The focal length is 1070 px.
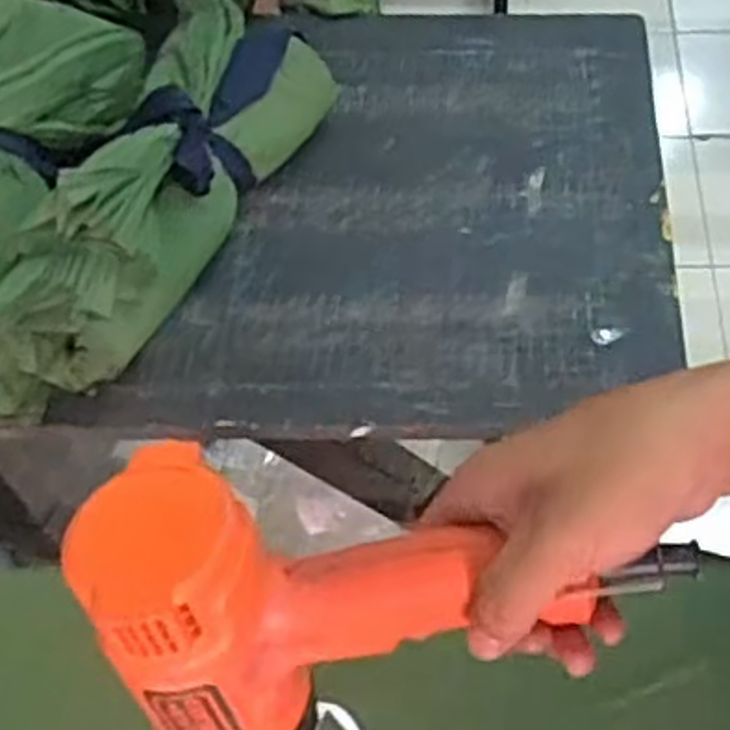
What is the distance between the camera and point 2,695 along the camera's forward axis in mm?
615

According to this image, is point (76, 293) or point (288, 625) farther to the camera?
point (76, 293)

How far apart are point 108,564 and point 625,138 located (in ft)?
1.762

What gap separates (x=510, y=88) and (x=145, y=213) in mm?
306

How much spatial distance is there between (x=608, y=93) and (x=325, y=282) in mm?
274

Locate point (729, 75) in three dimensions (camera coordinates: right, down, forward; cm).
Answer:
(68.4, -54.2, 189.3)

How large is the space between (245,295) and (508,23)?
1.096 ft

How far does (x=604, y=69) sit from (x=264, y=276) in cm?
31.7

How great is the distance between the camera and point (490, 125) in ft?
2.587

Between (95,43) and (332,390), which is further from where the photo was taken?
(95,43)

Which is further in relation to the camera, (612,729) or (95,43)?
(95,43)

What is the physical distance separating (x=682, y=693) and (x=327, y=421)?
10.19 inches

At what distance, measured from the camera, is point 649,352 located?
0.679m

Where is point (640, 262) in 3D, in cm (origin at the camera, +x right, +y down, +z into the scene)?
(18.9, -7.0, 71.7)

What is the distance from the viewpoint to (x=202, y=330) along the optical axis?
0.722m

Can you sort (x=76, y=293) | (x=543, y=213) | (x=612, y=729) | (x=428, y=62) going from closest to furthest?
(x=612, y=729) → (x=76, y=293) → (x=543, y=213) → (x=428, y=62)

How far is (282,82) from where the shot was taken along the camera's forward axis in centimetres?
78.7

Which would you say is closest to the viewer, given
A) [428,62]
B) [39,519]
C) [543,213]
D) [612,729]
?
[612,729]

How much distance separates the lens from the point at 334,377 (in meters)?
0.694

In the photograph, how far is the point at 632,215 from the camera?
29.39 inches

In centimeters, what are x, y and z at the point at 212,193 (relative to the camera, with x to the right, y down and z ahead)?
(-9.6, -11.0, 69.1)

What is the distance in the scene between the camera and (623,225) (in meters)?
0.743

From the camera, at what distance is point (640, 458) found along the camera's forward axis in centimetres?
38.4
